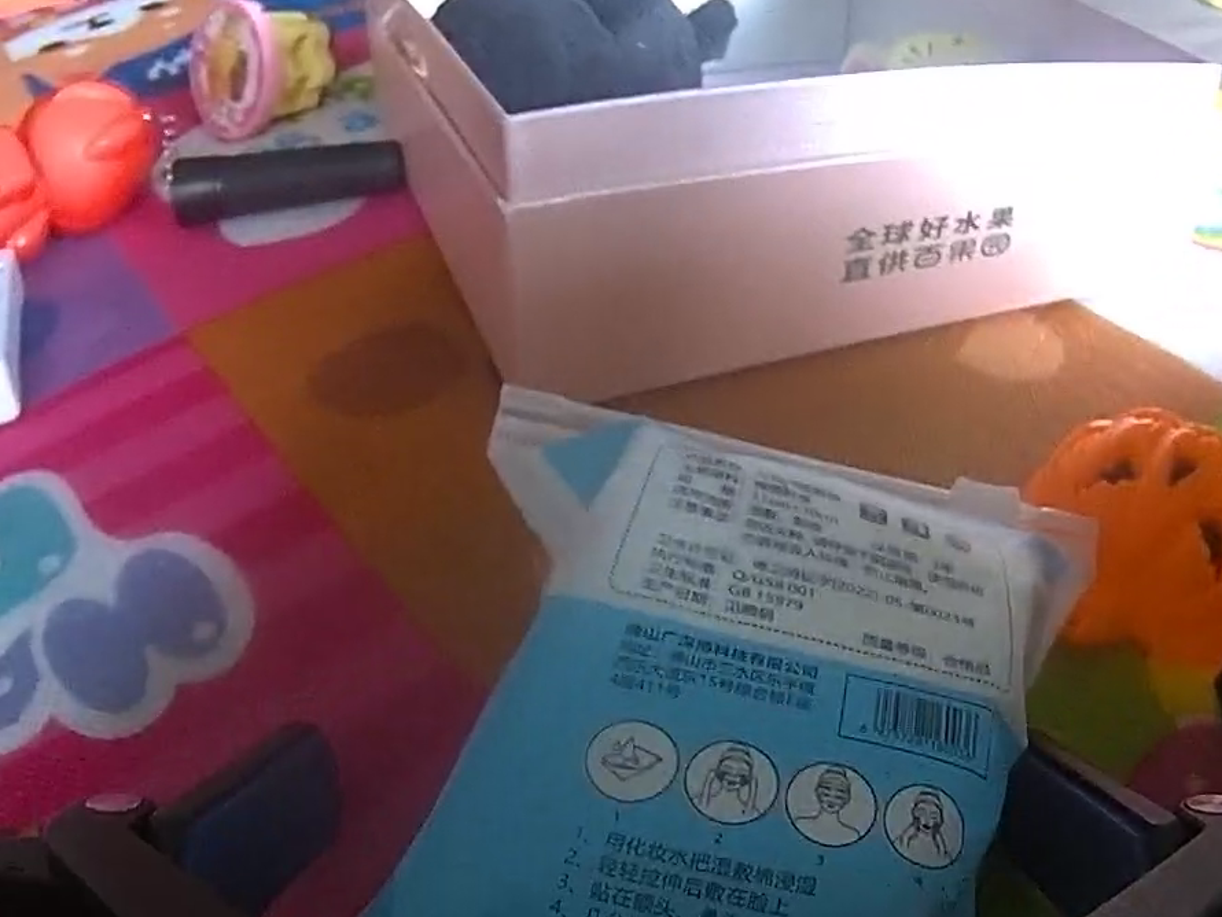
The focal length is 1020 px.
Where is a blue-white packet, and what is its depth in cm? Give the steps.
Position in the image: (728, 790)
Edges: (490, 701), (989, 844)
Size in the image = √((989 − 490)² + (844 − 701)²) = 519 px
Actual size ≈ 5.6 cm
Depth = focal length × actual size ÷ size in the image = 1020 × 5.6 ÷ 519 = 11.0 cm
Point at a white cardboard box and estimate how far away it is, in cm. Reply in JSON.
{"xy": [790, 207], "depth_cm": 20.8}
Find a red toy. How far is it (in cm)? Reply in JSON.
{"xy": [65, 170], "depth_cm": 27.4}
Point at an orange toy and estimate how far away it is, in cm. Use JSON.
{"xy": [1193, 578], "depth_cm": 16.1}
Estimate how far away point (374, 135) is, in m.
0.354
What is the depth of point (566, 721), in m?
0.106
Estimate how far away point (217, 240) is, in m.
0.291
